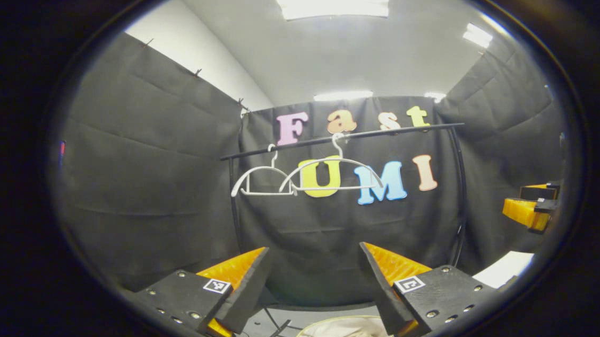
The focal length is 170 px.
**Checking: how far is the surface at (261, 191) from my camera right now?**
122.8cm.

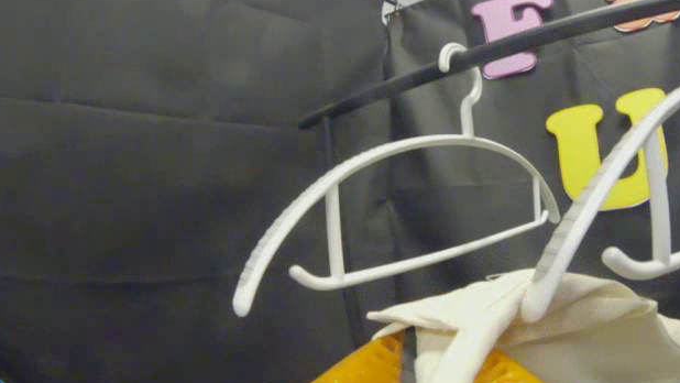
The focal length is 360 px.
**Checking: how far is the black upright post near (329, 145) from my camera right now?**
45.6cm.

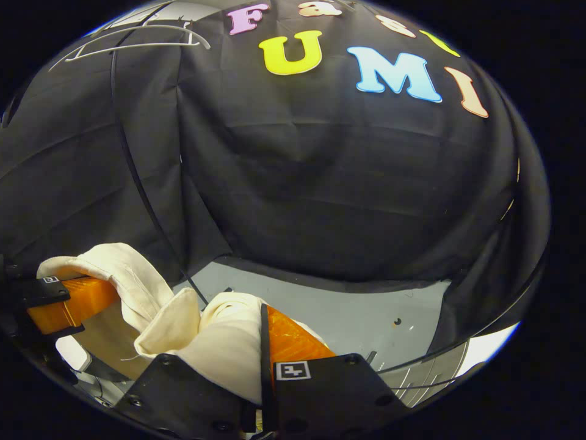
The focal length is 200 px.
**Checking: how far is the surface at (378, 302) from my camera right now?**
77.9cm.

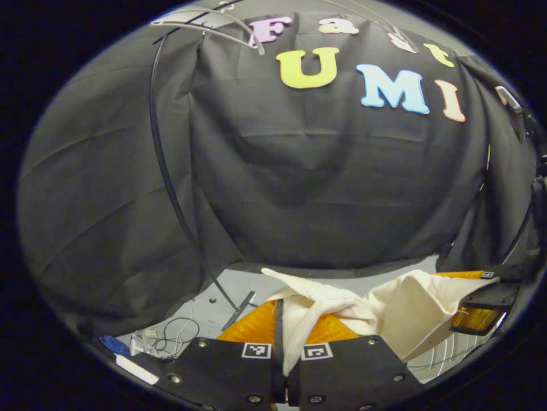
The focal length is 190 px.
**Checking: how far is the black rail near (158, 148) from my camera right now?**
36.3cm.

